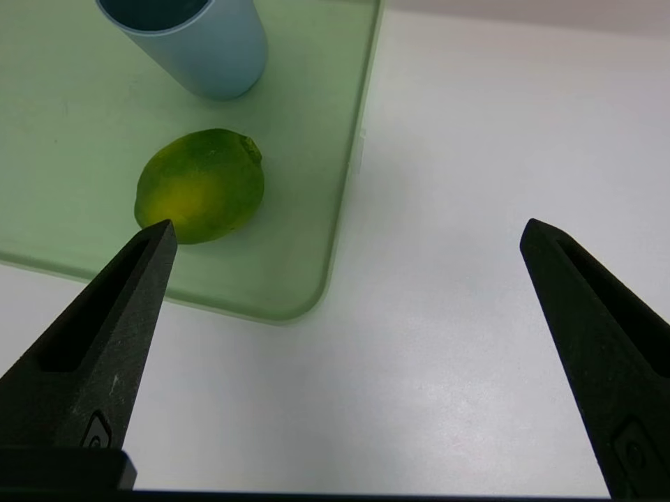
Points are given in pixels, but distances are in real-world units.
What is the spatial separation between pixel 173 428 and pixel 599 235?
1.028ft

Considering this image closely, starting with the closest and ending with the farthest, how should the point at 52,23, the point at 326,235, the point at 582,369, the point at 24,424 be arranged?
the point at 24,424 → the point at 582,369 → the point at 326,235 → the point at 52,23

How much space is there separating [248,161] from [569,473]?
0.916ft

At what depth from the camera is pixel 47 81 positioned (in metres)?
0.330

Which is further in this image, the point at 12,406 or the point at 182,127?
the point at 182,127

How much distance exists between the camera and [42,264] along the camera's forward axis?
0.323m

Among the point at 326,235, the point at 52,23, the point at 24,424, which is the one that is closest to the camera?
the point at 24,424

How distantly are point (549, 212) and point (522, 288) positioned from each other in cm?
5.3

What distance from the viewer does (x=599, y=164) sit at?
30.1 centimetres

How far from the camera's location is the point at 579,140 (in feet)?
0.993

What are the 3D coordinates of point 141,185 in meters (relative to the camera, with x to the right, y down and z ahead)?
(-0.118, -0.040, 0.269)

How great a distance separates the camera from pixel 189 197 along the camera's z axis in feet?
0.840

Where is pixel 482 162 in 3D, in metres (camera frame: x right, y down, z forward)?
(0.097, -0.059, 0.306)

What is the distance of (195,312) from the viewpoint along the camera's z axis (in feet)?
1.031

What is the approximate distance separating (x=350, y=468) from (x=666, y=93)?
12.49 inches

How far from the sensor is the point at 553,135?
304 millimetres

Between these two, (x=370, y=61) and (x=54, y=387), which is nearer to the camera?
(x=54, y=387)

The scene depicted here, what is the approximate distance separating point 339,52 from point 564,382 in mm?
265

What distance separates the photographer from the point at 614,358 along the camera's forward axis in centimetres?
8.2

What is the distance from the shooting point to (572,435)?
0.292m

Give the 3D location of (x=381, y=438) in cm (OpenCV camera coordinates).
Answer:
(3.0, 12.5, 30.1)

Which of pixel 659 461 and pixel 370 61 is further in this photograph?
pixel 370 61

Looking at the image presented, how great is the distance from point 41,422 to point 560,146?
0.321 metres
